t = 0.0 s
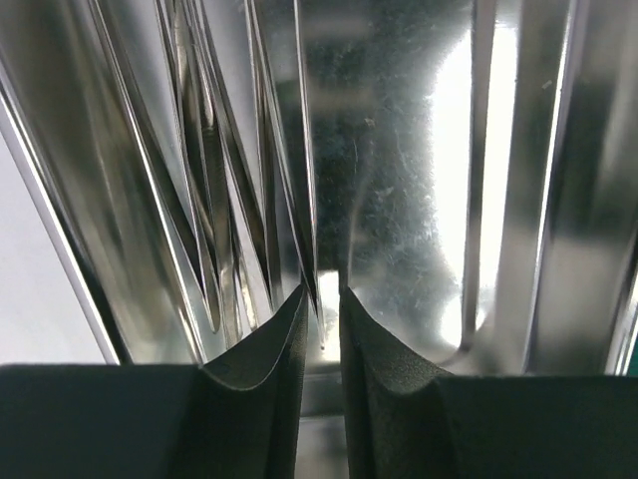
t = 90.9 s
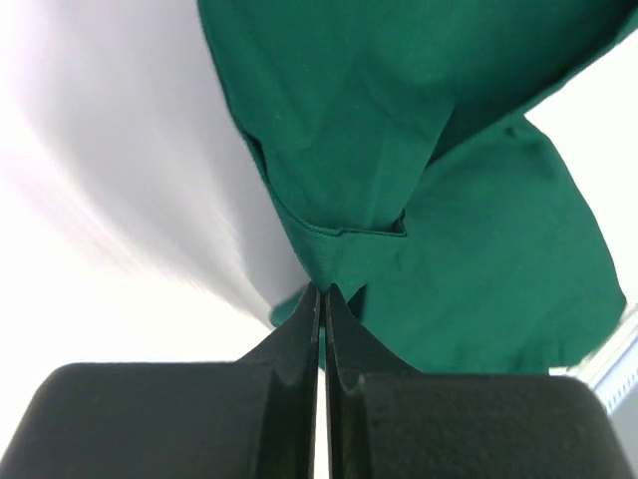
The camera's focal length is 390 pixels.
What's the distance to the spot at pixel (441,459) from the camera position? 2.9 centimetres
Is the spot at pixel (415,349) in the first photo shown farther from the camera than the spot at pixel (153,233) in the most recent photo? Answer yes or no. no
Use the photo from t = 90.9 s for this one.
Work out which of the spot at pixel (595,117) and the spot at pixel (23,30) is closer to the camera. the spot at pixel (23,30)
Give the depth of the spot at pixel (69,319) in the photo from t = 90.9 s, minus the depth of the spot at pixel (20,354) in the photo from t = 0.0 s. 5.8 centimetres
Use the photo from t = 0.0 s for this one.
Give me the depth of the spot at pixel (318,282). 15.3 centimetres
